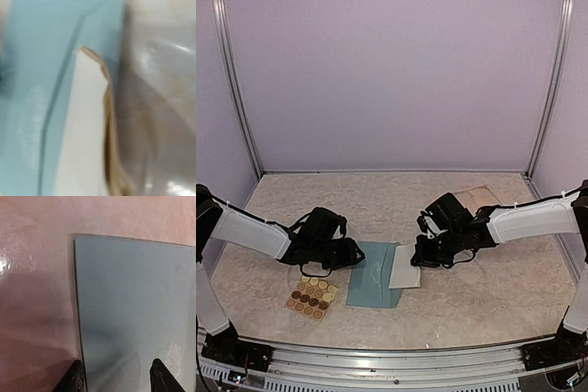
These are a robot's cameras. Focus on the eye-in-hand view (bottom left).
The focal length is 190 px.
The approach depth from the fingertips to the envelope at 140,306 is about 0.04 metres.
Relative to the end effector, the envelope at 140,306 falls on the right.
